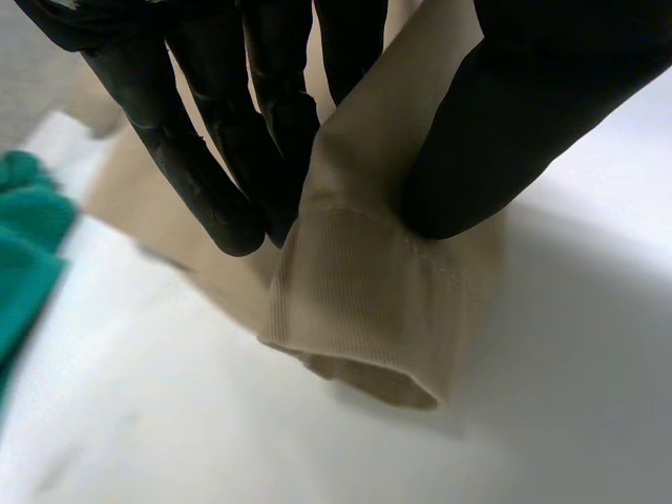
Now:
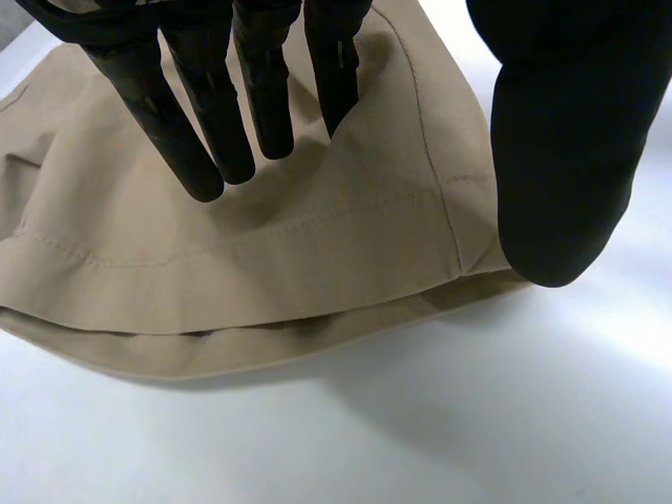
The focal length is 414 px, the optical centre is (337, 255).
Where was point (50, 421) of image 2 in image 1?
[254, 418]
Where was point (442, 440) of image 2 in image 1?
out of view
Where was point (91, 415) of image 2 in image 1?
[309, 419]
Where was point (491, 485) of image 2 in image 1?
out of view
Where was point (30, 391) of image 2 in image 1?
[223, 373]
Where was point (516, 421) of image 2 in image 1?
out of view
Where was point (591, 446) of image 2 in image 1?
out of view
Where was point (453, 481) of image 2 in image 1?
out of view
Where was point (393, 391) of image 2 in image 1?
out of view
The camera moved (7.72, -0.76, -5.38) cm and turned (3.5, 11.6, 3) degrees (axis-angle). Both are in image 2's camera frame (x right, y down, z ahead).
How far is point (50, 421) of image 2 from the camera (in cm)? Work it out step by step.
In image 1: (254, 418)
Lens distortion: small
Corrected for the turn = (254, 418) rotated by (-3.5, -11.6, -3) degrees = (169, 466)
Parallax in x = 169 − 50 = 119 px
Pixels from centre = 169 − 337 = -168 px
Depth = (focal length × move right − pixels from centre × move ahead) / parallax = (414 × 7.72 − (-168) × (-5.38)) / 119 = (3196.08 − 903.84) / 119 = 2292.24 / 119 = 19.3 cm
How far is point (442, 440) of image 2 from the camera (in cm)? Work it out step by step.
In image 1: out of view, so can't triangulate
Estimated depth ≈ 14.6 cm
